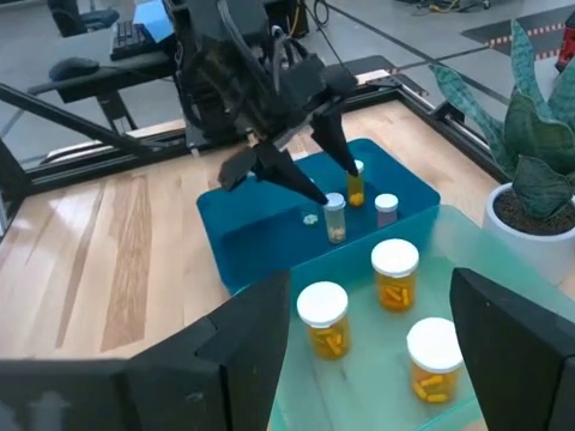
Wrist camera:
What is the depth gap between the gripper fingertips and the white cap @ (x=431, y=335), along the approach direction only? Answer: Ignoring sideways offset, the white cap @ (x=431, y=335) is ahead of the fingertips along the gripper's pointing direction by 15.8 centimeters.
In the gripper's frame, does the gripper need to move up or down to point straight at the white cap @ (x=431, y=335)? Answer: To aim directly at the white cap @ (x=431, y=335), the end effector must shift, in its own frame, down.
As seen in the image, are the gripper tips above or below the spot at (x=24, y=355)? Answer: In the image, the gripper tips are above the spot at (x=24, y=355).
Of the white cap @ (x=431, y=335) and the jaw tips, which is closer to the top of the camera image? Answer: The jaw tips are closer to the top edge than the white cap @ (x=431, y=335).
